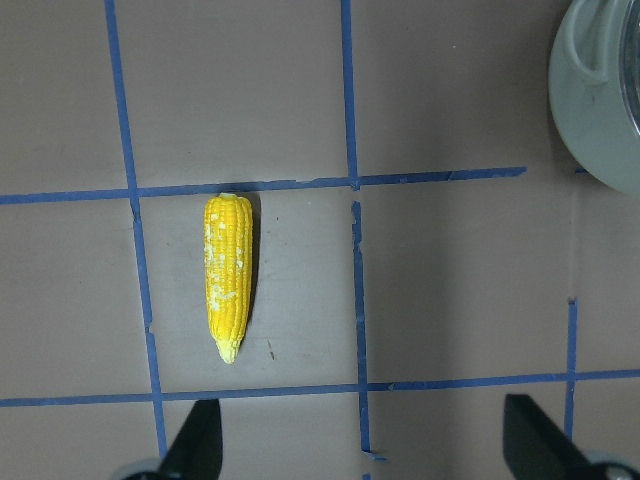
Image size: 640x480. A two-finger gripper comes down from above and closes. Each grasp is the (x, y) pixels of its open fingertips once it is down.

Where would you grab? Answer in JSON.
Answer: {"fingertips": [[200, 278], [262, 280]]}

